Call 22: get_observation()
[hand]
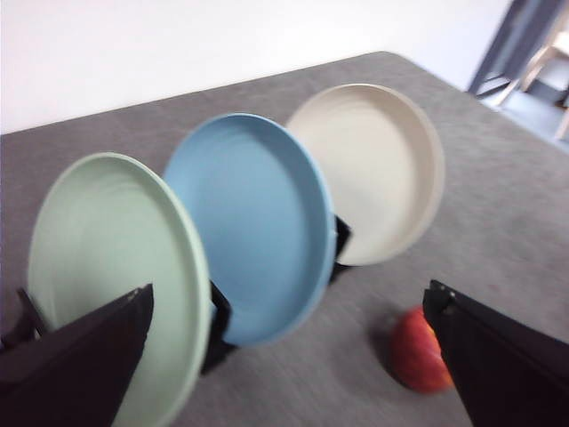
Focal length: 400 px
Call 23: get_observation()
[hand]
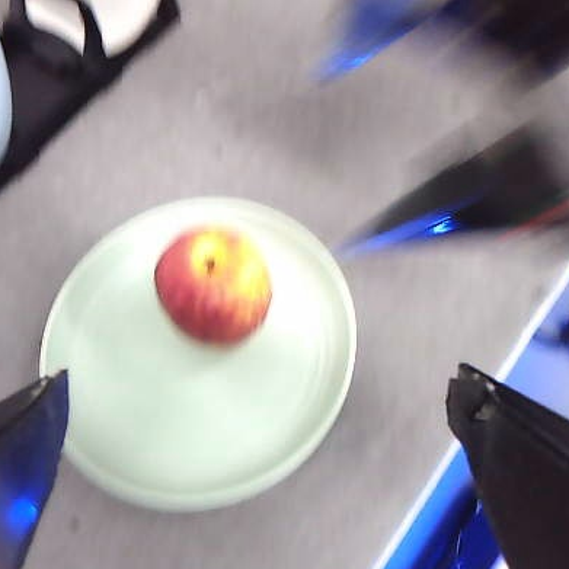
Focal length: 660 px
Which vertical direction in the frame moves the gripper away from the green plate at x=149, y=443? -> Up
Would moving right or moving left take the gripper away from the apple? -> Right
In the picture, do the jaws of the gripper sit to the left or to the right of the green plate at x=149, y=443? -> Right
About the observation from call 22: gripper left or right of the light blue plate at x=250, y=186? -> Right
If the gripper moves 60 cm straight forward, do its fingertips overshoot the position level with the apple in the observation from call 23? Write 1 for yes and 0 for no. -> 1
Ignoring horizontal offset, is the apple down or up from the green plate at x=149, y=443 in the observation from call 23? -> Up
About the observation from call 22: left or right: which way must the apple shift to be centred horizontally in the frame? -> Left
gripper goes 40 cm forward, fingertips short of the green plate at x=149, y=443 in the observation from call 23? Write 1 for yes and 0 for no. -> 0
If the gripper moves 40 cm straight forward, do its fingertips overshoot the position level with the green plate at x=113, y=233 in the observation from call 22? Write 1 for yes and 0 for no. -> 1
